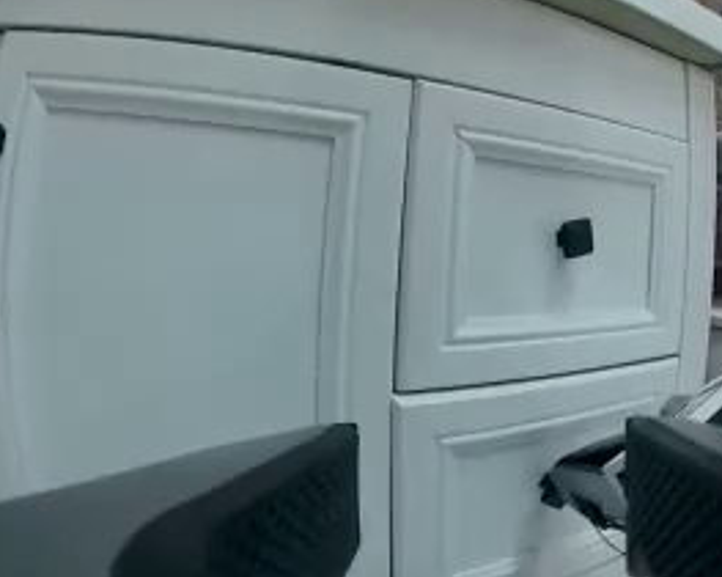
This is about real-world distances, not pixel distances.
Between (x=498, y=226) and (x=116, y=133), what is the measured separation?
0.265 m

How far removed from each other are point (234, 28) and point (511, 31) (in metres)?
0.205

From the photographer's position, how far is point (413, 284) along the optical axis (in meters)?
0.284

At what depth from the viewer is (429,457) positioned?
301mm

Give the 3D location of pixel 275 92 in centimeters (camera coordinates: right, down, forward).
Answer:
(-5.9, -12.3, 25.2)

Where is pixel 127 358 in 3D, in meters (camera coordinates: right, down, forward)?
(-0.148, 0.047, 0.266)

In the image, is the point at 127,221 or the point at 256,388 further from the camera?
the point at 256,388

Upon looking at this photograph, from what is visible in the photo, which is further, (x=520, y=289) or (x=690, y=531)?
(x=520, y=289)

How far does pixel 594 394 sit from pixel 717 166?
0.536 m

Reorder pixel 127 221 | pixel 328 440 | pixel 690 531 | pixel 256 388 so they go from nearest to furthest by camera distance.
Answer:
pixel 690 531 < pixel 328 440 < pixel 127 221 < pixel 256 388

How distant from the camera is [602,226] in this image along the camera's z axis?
30.4cm

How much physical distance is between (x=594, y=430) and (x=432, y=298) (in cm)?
19.7

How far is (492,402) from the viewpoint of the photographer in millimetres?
300

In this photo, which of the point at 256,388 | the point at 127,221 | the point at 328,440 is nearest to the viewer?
the point at 328,440

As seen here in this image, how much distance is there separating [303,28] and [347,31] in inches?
1.17

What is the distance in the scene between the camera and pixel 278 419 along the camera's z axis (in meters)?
0.286

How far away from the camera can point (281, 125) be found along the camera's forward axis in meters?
0.257

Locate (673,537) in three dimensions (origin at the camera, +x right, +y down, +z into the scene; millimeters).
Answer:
(57, 53, 63)

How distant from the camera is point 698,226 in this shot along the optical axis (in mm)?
319

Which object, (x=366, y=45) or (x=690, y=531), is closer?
(x=690, y=531)

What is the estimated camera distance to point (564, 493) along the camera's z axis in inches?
12.18

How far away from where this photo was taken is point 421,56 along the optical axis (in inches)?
10.27

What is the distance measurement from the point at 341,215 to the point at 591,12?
0.271 meters
